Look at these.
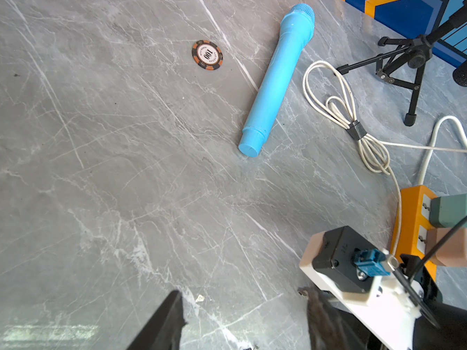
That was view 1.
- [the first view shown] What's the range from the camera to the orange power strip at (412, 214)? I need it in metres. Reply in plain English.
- The camera depth at the orange power strip at (412, 214) is 0.322 m.
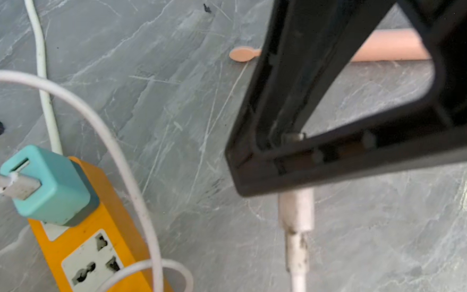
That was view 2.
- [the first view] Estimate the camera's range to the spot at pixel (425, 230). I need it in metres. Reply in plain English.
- The z-distance from the camera to the spot at pixel (425, 230) is 0.314 m.
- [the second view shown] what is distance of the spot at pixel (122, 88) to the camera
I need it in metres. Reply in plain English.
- Relative to the camera, the spot at pixel (122, 88) sits at a depth of 0.347 m.
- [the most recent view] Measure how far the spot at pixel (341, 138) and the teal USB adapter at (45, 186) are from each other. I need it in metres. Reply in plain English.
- The 3D distance between the spot at pixel (341, 138) and the teal USB adapter at (45, 186) comes to 0.218 m.
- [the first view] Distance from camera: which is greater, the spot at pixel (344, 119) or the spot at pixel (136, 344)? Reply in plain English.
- Between the spot at pixel (344, 119) and the spot at pixel (136, 344), the one lying at greater depth is the spot at pixel (344, 119).
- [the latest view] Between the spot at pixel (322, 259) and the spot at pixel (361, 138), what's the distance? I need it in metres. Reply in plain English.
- The real-world distance between the spot at pixel (322, 259) and the spot at pixel (361, 138) is approximately 0.209 m.
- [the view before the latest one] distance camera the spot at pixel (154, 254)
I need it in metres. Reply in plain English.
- Along the camera's viewing axis, the spot at pixel (154, 254) is 0.225 m out.
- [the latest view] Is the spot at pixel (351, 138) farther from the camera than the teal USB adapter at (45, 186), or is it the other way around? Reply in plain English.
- Out of the spot at pixel (351, 138) and the teal USB adapter at (45, 186), the one further from the camera is the teal USB adapter at (45, 186).
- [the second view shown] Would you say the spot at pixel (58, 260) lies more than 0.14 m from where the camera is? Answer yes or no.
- Yes.
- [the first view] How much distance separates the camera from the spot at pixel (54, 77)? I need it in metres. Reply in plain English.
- The distance from the camera to the spot at pixel (54, 77) is 0.233 m.
